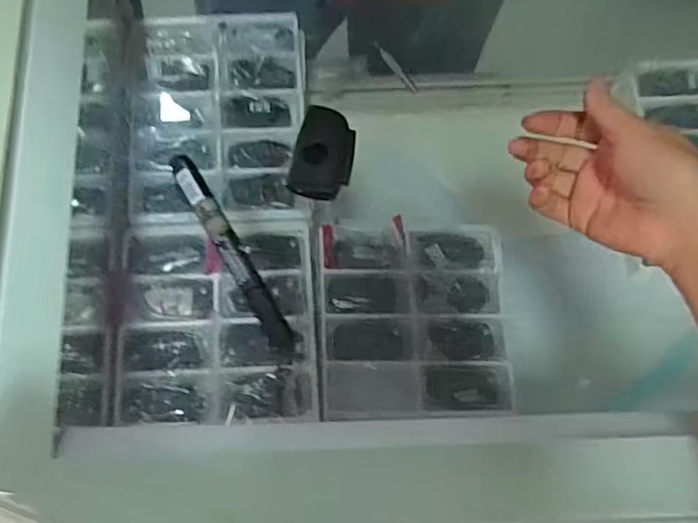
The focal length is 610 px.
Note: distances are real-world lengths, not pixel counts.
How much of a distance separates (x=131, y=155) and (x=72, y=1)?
15.9cm

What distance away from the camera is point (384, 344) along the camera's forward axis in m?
0.56

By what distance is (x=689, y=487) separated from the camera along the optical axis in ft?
1.16

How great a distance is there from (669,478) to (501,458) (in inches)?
3.46

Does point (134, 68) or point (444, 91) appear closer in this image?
point (134, 68)

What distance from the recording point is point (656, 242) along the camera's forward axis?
1.151 feet

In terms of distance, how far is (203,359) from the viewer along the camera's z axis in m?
0.51

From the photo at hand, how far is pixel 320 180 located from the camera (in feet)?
1.31

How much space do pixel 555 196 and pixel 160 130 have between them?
0.37 meters

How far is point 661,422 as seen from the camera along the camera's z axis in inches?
15.06

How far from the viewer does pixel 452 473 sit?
368 millimetres

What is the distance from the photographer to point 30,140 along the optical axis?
0.40 m

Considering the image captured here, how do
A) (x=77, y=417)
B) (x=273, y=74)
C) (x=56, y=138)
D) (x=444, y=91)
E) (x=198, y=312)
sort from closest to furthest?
(x=56, y=138), (x=77, y=417), (x=198, y=312), (x=273, y=74), (x=444, y=91)

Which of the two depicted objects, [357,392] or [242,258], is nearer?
[242,258]

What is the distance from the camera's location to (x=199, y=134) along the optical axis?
0.60 meters

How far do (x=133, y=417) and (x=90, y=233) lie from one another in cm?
17.5

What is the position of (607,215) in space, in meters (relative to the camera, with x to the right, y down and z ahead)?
(0.149, -0.025, 0.386)

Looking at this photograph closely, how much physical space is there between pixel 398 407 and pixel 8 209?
13.74 inches

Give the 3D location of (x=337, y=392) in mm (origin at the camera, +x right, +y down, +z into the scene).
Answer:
(-12, 118, 542)

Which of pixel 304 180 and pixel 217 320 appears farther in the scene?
pixel 217 320

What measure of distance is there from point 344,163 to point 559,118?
0.14 metres

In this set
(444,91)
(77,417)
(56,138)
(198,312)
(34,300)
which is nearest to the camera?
(34,300)

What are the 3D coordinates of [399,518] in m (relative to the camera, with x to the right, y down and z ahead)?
(0.029, 0.155, 0.363)
